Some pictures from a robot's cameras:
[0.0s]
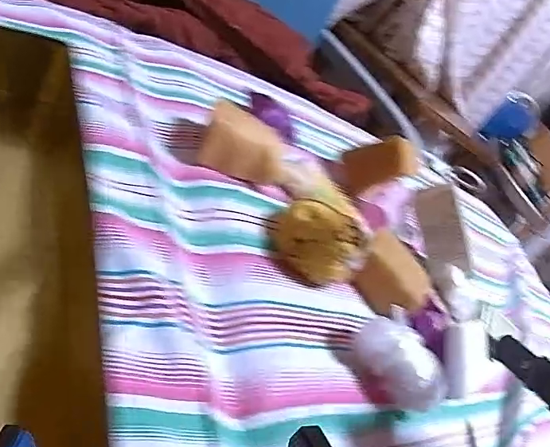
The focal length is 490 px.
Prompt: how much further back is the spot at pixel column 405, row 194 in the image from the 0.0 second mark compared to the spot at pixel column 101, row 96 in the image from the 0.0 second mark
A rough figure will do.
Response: 15 cm

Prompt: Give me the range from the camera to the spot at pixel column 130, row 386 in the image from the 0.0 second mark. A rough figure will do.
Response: 20 cm

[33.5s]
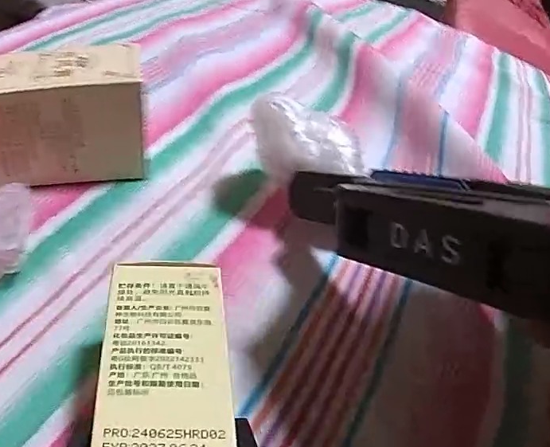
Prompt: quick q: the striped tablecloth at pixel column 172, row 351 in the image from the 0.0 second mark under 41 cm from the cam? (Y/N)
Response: Y

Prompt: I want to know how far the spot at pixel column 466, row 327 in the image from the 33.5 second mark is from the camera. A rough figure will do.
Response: 17 cm

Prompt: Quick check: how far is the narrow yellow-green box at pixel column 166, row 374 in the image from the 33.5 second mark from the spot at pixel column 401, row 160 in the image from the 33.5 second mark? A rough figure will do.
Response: 19 cm

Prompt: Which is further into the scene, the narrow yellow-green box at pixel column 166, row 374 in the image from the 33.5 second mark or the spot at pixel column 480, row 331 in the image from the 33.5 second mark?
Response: the spot at pixel column 480, row 331 in the image from the 33.5 second mark

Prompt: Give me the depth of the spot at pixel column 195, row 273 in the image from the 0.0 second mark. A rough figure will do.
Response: 29 cm

